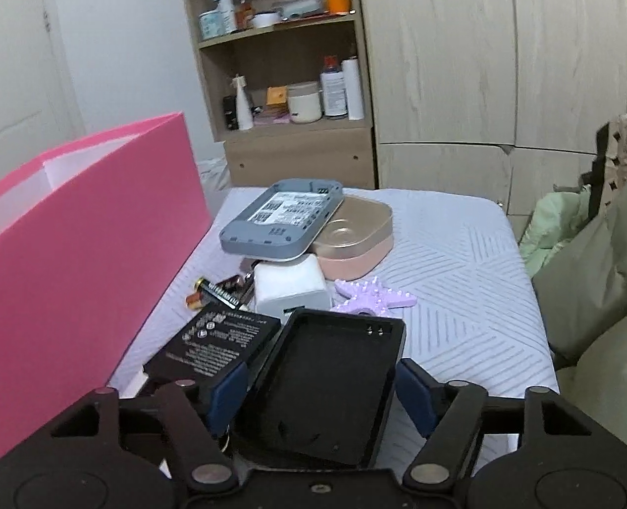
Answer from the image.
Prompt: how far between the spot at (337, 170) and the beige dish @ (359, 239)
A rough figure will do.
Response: 89 cm.

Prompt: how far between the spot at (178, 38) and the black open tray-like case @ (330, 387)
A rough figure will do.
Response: 155 cm.

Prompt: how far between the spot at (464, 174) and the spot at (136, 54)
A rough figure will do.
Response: 139 cm.

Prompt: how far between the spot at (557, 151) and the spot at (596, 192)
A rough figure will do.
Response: 35 cm.

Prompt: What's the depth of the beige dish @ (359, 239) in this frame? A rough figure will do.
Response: 24 cm.

